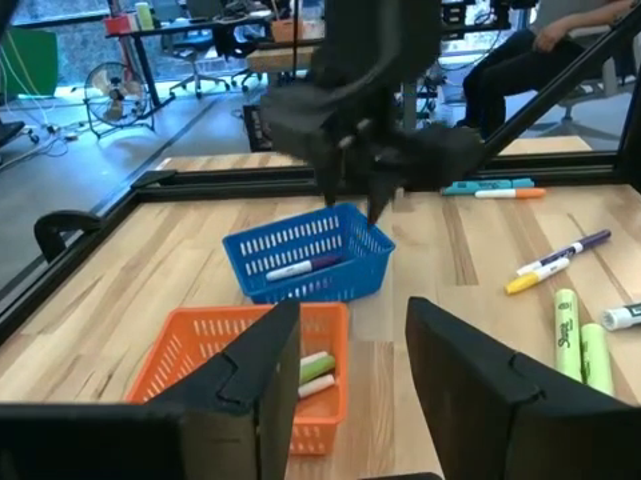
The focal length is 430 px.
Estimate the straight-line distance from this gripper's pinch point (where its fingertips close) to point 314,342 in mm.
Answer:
273

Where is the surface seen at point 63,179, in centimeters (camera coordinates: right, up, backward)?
(-193.5, 45.7, -322.3)

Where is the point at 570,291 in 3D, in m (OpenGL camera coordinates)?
(0.231, -0.047, -0.398)

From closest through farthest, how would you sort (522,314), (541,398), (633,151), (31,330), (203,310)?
(541,398)
(203,310)
(522,314)
(31,330)
(633,151)

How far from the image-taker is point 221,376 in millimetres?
65

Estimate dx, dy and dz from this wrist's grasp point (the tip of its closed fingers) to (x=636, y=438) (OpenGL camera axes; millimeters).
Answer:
(20, 2, 69)

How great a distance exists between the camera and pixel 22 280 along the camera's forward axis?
6.896 feet

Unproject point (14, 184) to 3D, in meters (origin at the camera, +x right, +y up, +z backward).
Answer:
(-2.322, 0.420, -3.233)

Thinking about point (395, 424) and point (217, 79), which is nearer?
point (395, 424)

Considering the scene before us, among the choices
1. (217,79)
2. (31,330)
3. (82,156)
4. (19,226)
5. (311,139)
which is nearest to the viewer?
(311,139)

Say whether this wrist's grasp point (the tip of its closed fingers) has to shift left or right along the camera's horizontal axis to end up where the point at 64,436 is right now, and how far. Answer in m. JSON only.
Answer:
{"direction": "left", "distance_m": 0.030}

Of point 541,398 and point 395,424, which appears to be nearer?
point 541,398

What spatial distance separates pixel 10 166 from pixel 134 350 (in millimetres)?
4074

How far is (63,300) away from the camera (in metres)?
0.496

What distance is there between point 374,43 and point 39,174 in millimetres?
3885

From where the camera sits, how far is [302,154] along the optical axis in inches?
11.49

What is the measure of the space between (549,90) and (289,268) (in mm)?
384

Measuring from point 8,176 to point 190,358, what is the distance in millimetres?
3904

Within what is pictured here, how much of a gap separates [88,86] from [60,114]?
48.8cm

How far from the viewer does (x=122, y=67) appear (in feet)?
14.185

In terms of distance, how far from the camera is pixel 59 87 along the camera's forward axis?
4.518 metres

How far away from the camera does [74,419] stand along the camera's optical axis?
0.035 metres

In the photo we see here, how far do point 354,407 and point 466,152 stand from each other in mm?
208

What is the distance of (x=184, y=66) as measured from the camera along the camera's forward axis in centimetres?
457.2

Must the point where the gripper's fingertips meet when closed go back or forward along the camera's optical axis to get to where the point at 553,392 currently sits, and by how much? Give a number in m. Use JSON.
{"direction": "back", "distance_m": 0.048}

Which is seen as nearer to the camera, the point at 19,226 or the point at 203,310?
the point at 203,310

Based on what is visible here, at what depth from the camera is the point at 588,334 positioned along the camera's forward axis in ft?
1.157
